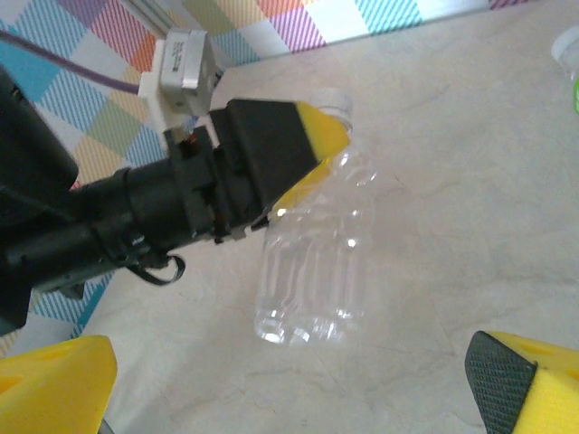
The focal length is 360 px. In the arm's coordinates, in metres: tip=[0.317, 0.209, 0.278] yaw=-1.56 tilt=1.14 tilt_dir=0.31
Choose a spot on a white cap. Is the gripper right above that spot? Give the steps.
White cap: pixel (564, 41)
Going straight down, the gripper lands at: (472, 418)
Offset right in the image ≈ 0.170 m
Offset up in the image ≈ 0.300 m
Image right, in the arm's axes = (cos(yaw), sin(yaw)) = (cos(-1.56), sin(-1.56)) = (0.011, -1.000)
Image up, in the arm's axes = (-sin(yaw), cos(yaw)) = (1.000, 0.011)
Move = offset right · image right + offset up · image up = 0.170 · (0.011, -1.000) + 0.300 · (1.000, 0.011) = (0.302, -0.167) m
Target = tip + move = (0.317, 0.209) + (0.302, -0.167) = (0.619, 0.042) m
Length of the move = √(0.302² + (-0.167)²) = 0.345 m
Lined up (within 0.02 m)? 0.345 ≥ 0.02, so no
